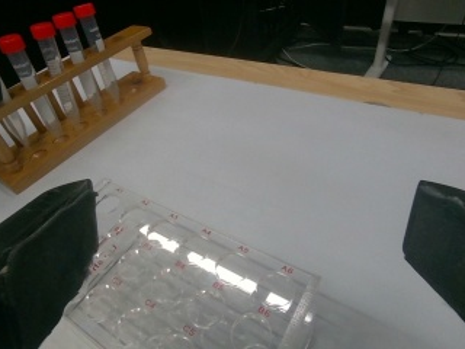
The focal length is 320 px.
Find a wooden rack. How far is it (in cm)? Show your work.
Position in the image: (19, 165)
Edge pixels: (52, 77), (87, 143)
Size in pixels = √((87 - 52)² + (143 - 77)²) = 75 px
Physical size ≈ 8.4 cm
Distance = focal length · physical size / size in pixels = 320 · 8.4 / 75 = 35.8 cm
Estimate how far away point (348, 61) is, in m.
1.719
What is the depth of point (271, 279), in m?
0.152
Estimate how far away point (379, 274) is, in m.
0.218
